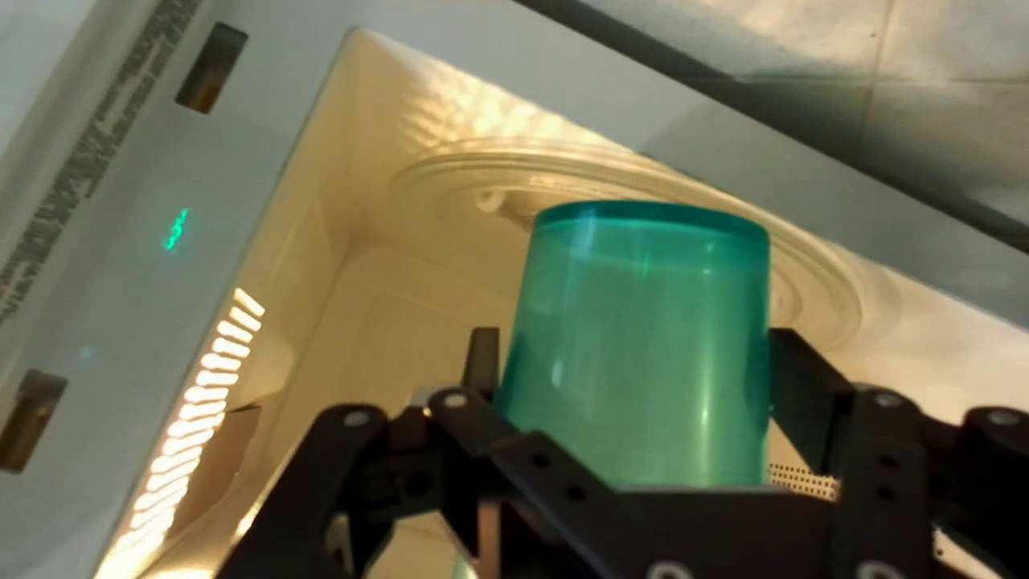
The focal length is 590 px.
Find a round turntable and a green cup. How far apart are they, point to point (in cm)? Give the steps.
Round turntable: at (453, 172), depth ≈ 24.8 cm
Green cup: at (635, 355), depth ≈ 14.4 cm
Gap in the image plane ≈ 8.6 cm
Depth gap = 24.8 − 14.4 = 10.4 cm
Total distance = √(gap in the image plane² + depth gap²) = √(8.6² + 10.4²) = 13.5 cm
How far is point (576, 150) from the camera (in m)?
0.21
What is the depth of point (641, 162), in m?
0.20
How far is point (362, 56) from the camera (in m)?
0.19
